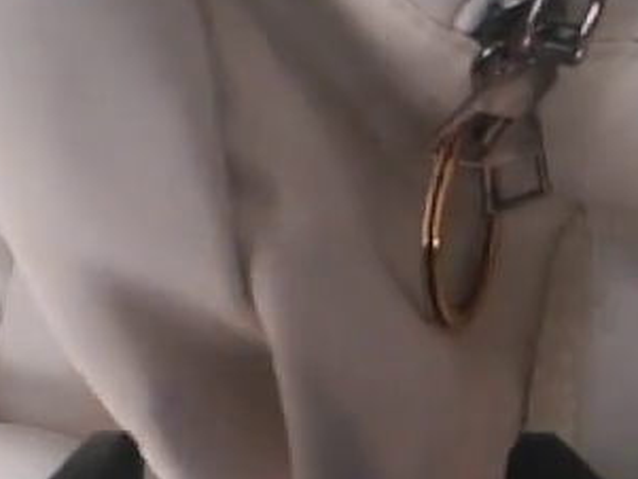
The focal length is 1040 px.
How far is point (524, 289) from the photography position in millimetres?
139

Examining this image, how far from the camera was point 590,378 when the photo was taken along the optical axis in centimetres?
12.5

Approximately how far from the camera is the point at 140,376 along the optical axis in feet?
0.416

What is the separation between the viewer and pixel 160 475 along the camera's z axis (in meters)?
0.131

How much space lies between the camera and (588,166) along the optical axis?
0.143m

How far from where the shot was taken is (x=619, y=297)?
4.98 inches

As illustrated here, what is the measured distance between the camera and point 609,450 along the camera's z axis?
0.124 m
